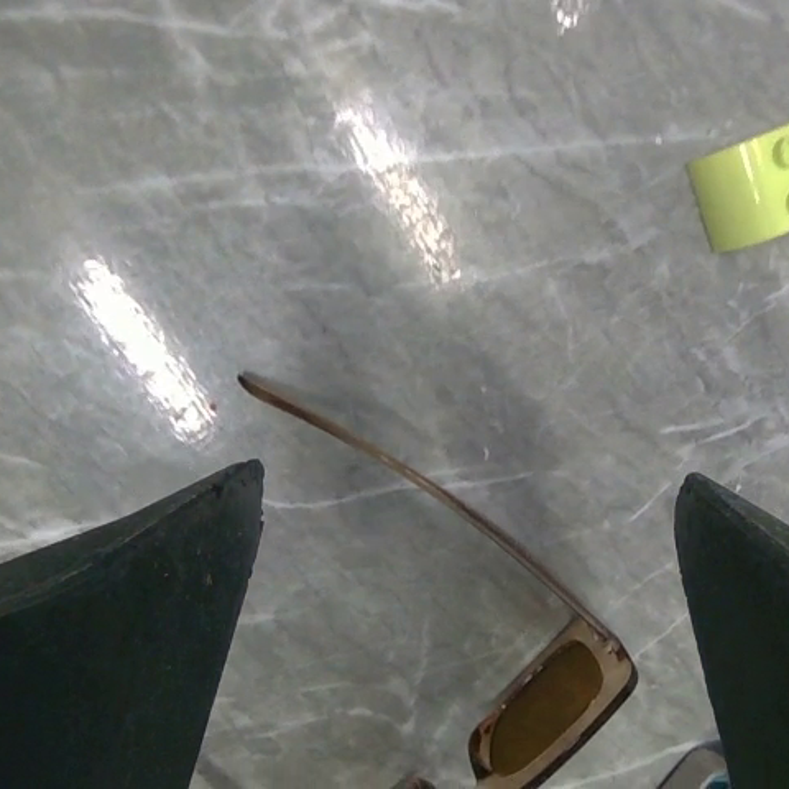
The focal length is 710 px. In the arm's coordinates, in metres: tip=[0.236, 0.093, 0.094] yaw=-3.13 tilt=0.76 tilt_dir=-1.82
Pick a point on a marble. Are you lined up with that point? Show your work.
Marble: pixel (147, 196)
Going straight down, the gripper lands at: (415, 410)
Offset right in the picture ~ -0.078 m
Offset up in the picture ~ 0.066 m
Picture right, in the arm's axes = (cos(yaw), sin(yaw)) = (cos(-3.13), sin(-3.13)) = (-1.000, -0.012)
Picture up, in the arm's axes = (-sin(yaw), cos(yaw)) = (0.012, -1.000)
Move = offset right * picture right + offset up * picture up = -0.078 * (-1.000, -0.012) + 0.066 * (0.012, -1.000) = (0.079, -0.065) m
New position = tip + move = (0.236, 0.093) + (0.079, -0.065) = (0.315, 0.028) m
Distance to move = sqrt(0.079**2 + (-0.065)**2) = 0.102 m
Lined up (within 0.02 m)? 0.102 >= 0.02, so no
